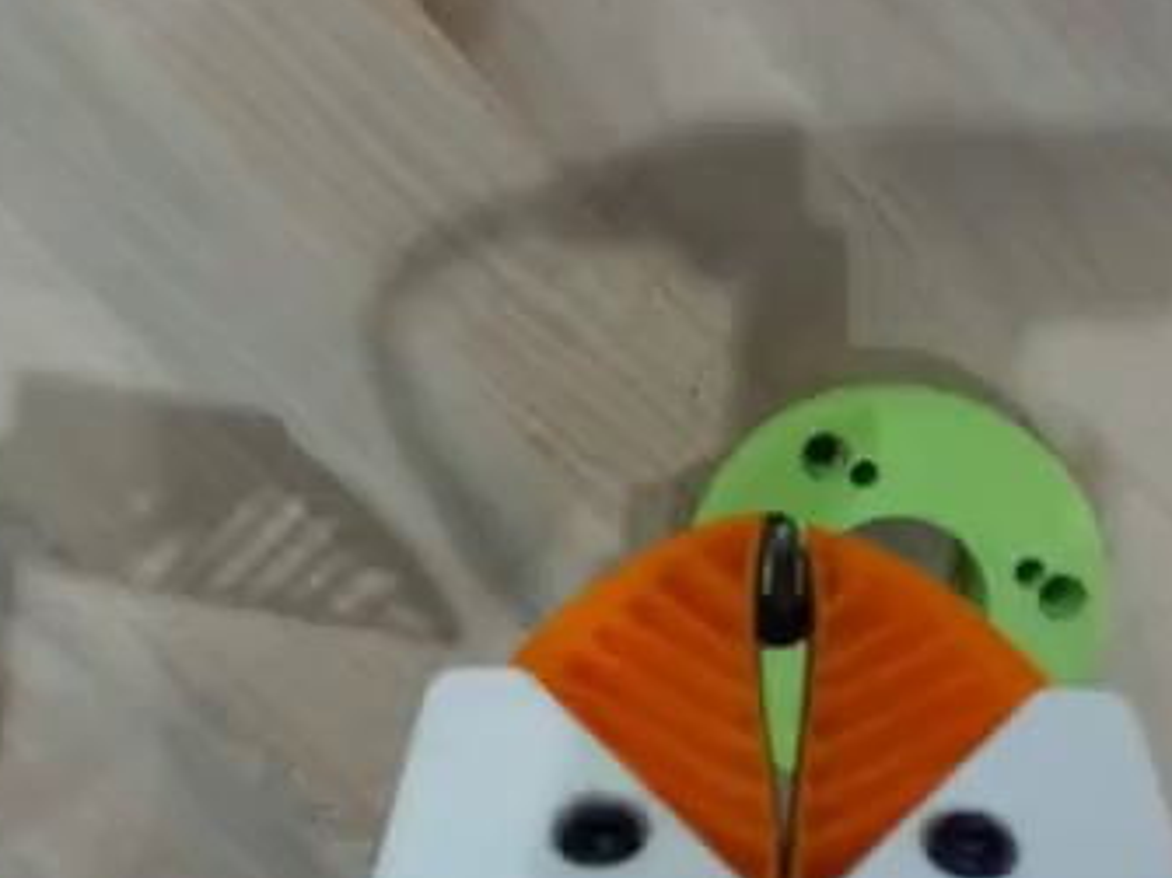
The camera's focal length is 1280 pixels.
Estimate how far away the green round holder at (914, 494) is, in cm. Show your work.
Actual size ≈ 7.8 cm
Edges: (762, 426), (1108, 577)
Size in the image = √((1108 − 762)² + (577 − 426)²) = 378 px
Depth = focal length × actual size ÷ size in the image = 1280 × 7.8 ÷ 378 = 26.4 cm
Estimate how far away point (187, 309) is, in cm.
26.8
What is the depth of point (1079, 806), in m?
0.14
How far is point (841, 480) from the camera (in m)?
0.26
